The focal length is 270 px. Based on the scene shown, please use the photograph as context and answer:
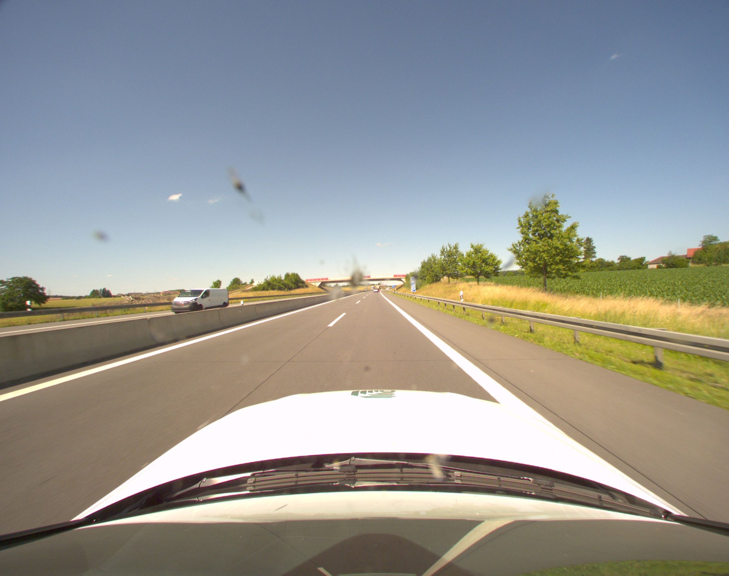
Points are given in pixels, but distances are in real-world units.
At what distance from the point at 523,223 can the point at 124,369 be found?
81.2ft

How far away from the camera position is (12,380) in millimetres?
4706

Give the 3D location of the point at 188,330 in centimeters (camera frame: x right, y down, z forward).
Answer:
(-619, 148, 929)

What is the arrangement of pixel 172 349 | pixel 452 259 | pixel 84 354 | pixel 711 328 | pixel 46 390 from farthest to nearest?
pixel 452 259 > pixel 711 328 > pixel 172 349 > pixel 84 354 > pixel 46 390

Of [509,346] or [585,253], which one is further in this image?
[585,253]

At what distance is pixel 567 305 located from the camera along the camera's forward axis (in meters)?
13.8

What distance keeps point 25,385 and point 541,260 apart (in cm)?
2506

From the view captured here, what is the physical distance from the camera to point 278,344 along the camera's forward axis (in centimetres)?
762

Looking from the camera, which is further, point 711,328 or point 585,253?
point 585,253

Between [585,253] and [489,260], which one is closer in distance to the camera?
[585,253]

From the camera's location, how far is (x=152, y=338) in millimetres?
7851

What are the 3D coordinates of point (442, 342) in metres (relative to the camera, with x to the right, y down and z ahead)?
(2.07, 1.56, 7.73)

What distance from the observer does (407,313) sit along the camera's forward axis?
16.1 metres

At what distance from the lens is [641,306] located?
12.5 metres

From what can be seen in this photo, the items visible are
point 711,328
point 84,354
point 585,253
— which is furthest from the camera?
point 585,253

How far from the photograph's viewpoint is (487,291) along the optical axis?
23786 mm

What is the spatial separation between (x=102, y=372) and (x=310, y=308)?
17.1 meters

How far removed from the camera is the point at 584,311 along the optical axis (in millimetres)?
12492

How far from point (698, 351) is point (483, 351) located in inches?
129

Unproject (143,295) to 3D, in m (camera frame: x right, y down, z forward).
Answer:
(-34.90, 1.41, 42.11)

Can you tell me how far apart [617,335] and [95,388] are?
369 inches

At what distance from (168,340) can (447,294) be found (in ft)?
103

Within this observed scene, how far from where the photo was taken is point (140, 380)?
185 inches
